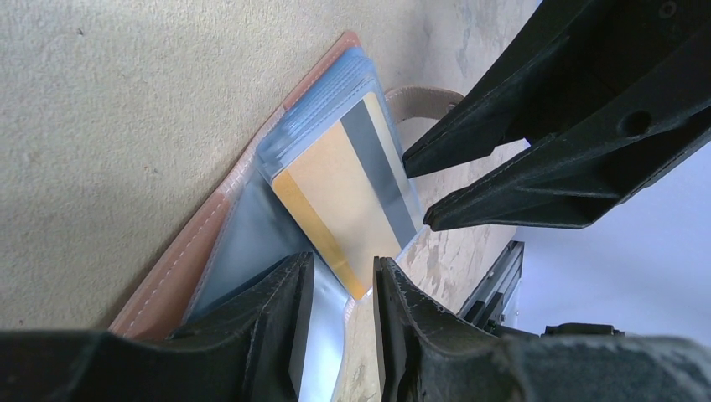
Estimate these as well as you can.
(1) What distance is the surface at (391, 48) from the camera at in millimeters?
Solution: ~201 millimetres
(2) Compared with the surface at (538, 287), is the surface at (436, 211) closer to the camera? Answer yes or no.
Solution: yes
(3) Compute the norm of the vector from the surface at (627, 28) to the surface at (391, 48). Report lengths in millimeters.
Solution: ~108 millimetres
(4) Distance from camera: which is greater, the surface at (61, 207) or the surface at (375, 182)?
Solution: the surface at (375, 182)
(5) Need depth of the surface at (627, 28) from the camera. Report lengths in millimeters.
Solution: ~138 millimetres
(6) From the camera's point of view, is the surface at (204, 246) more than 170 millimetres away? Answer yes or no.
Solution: no
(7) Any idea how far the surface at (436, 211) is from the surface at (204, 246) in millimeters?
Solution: ~91 millimetres
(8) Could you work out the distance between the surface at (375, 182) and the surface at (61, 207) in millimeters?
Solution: ~107 millimetres
